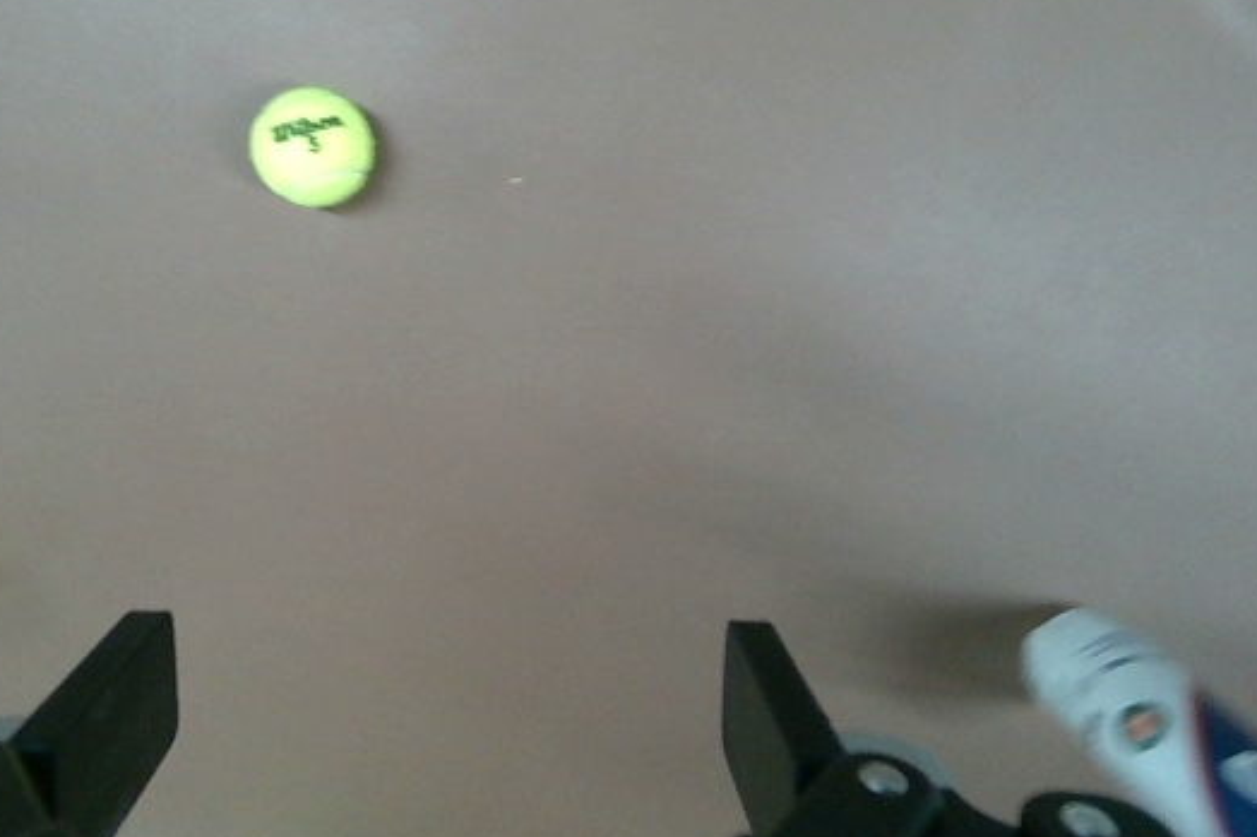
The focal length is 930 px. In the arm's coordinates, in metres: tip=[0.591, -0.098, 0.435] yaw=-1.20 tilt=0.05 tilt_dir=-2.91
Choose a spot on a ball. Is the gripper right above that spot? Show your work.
Ball: at (313, 140)
Where the gripper would land: (499, 320)
Error right in the image: about -0.101 m
Error up in the image: about 0.113 m
Image right, in the arm's axes = (cos(yaw), sin(yaw)) = (cos(-1.20), sin(-1.20)) = (0.362, -0.932)
Image up, in the arm's axes = (-sin(yaw), cos(yaw)) = (0.932, 0.362)
Move = error right * image right + error up * image up = -0.101 * (0.362, -0.932) + 0.113 * (0.932, 0.362) = (0.069, 0.135) m
Target = tip + move = (0.591, -0.098) + (0.069, 0.135) = (0.660, 0.037) m
Length of the move = sqrt(0.069^2 + 0.135^2) = 0.152 m
Lined up (within 0.02 m)? 0.152 >= 0.02, so no
